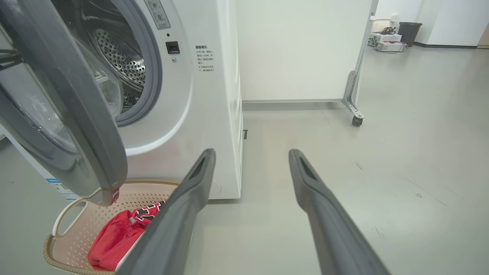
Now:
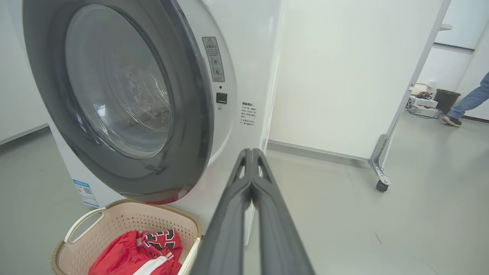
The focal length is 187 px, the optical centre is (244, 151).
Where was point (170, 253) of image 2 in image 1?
hidden
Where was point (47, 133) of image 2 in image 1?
[8, 146]
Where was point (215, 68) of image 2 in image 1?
[156, 13]
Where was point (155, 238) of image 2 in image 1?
[147, 211]
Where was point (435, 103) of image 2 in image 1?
[399, 37]
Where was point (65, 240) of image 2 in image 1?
[53, 233]
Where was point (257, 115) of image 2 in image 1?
[214, 58]
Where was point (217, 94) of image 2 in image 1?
[167, 43]
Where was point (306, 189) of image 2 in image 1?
[287, 139]
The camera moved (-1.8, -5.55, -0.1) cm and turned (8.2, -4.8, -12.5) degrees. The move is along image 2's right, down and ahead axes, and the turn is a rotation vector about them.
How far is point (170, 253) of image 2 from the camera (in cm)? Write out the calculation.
Match in image 1: hidden, so can't triangulate
Estimated depth ≈ 49.9 cm
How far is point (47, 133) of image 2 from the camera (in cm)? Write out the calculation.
Match in image 1: (8, 146)
Lens distortion: too large to triangulate
Estimated depth ≈ 115.0 cm
